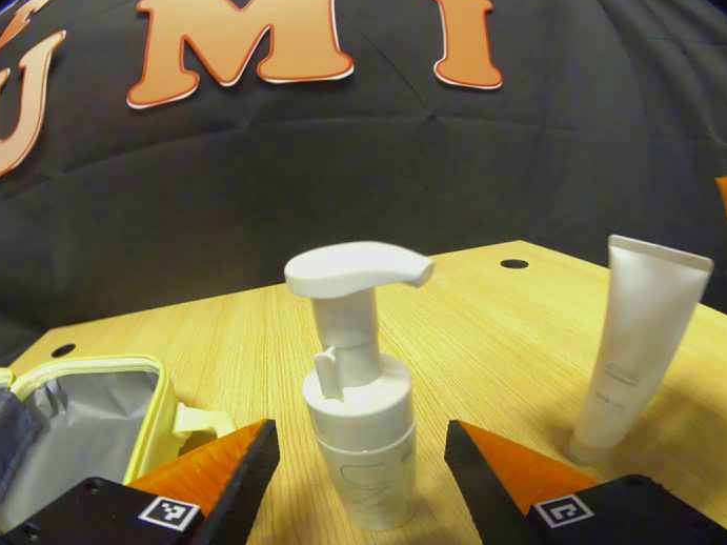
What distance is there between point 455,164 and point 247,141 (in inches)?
15.25

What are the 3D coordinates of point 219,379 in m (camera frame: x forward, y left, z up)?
(0.344, 0.166, -0.137)

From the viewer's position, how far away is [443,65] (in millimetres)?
523

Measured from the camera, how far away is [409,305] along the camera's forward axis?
47.5cm

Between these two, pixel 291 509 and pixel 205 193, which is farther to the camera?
pixel 205 193

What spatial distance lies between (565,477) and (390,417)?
2.72 inches

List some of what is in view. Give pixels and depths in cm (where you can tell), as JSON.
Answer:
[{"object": "tube", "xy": [640, 348], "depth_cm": 12.9}, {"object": "bench", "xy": [487, 327]}, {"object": "upright pump bottle", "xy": [361, 401], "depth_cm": 10.8}, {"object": "open suitcase", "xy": [45, 427]}]

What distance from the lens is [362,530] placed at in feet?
0.504

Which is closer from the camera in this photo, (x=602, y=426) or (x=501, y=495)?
(x=501, y=495)

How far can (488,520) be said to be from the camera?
7.5 centimetres

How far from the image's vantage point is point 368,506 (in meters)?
0.132

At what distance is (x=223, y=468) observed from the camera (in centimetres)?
9.1

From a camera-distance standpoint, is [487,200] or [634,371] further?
[487,200]

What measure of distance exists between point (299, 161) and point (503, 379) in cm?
48.0

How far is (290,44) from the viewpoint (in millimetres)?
436

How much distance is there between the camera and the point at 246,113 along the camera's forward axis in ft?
1.549

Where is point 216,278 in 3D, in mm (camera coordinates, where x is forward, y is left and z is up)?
(591, 277, -9)

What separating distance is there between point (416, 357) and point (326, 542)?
0.236 metres
